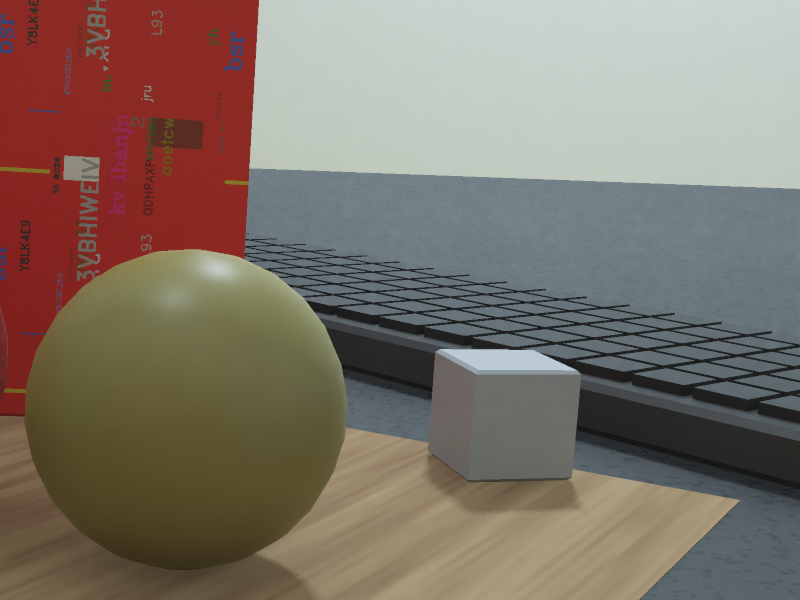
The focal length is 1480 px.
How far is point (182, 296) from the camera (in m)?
0.245
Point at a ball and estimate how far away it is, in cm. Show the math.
Pixel: (185, 409)
Opposite edges: (103, 547), (268, 271)
Apparent span = √((268 − 103)² + (547 − 271)²) = 322 px
Physical span ≈ 5.5 cm
Depth = focal length × physical span ÷ apparent span = 1480 × 5.5 ÷ 322 = 25.3 cm
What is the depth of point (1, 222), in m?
0.359
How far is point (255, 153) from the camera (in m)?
3.481
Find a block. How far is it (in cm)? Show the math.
Pixel: (504, 415)
Opposite edges: (431, 414), (576, 417)
Apparent span = √((576 − 431)² + (417 − 414)²) = 145 px
Physical span ≈ 3.6 cm
Depth = focal length × physical span ÷ apparent span = 1480 × 3.6 ÷ 145 = 36.7 cm
